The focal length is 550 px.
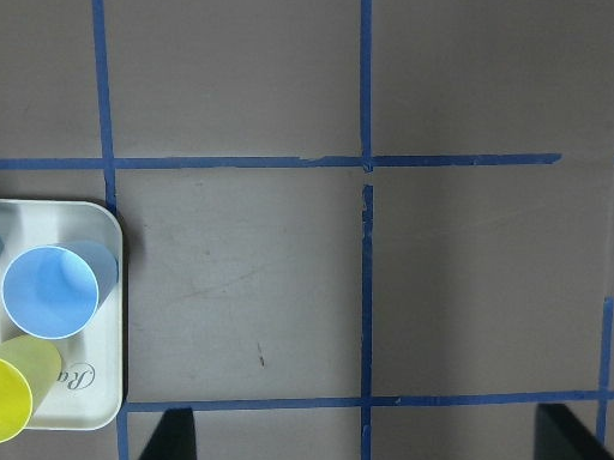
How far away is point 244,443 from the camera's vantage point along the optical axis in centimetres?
56.4

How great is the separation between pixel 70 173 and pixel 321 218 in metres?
0.238

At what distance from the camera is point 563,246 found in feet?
1.760

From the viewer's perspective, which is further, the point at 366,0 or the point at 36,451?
the point at 36,451

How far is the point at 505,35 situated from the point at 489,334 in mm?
288

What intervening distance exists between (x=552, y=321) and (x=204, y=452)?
371 mm

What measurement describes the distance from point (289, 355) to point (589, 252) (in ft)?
1.021

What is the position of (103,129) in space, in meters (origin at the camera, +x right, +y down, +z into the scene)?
(-0.187, -0.092, 0.513)

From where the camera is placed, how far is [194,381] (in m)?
0.554

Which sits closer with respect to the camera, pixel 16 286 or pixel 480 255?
pixel 16 286

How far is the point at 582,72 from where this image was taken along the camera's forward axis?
0.510 m

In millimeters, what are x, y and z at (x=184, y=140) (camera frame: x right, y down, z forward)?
(-114, -83, 516)

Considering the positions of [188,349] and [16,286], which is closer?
[16,286]

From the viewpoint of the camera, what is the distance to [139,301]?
0.540 meters

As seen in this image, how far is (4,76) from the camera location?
0.504 metres

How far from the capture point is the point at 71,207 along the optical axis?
1.711 feet

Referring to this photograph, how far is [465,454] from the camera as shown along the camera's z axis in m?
0.570

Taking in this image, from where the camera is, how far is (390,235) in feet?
1.747

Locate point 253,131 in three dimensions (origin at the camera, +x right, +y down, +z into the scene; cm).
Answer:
(-5.0, -9.2, 51.5)

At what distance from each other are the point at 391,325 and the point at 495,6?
1.037ft

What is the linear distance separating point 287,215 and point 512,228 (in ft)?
0.717
